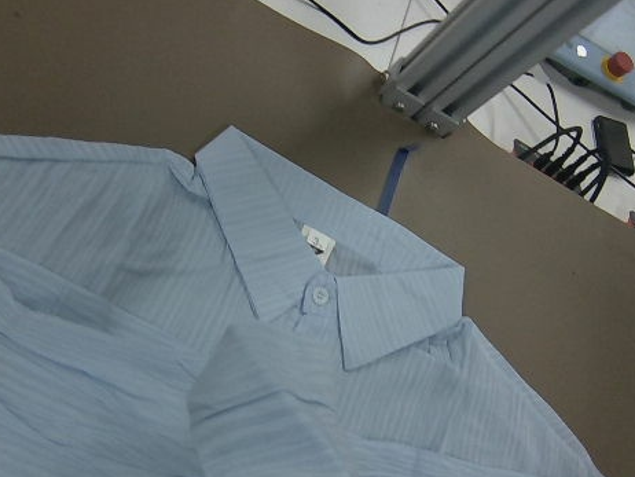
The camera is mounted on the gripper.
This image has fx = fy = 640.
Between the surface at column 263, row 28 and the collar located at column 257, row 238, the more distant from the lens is the surface at column 263, row 28.
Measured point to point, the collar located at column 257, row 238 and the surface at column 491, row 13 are 8 in apart.
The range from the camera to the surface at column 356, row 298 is 17 in.
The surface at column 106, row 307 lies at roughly 14 in from the camera.
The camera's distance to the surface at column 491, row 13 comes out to 16 in.
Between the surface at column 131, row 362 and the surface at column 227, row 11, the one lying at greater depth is the surface at column 227, row 11.
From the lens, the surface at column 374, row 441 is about 16 in away.
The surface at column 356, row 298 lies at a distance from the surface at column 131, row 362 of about 6 in.
